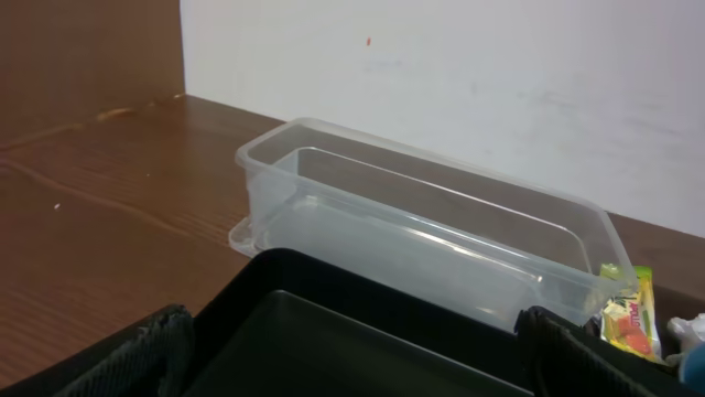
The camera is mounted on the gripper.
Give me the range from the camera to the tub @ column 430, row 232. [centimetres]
26.2 cm

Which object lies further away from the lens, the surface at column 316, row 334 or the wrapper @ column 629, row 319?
the wrapper @ column 629, row 319

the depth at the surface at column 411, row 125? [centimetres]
59.7 cm

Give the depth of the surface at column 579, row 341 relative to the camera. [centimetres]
7.4 cm

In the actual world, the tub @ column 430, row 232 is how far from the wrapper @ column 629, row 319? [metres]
0.234 m

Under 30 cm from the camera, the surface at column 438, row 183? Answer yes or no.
no

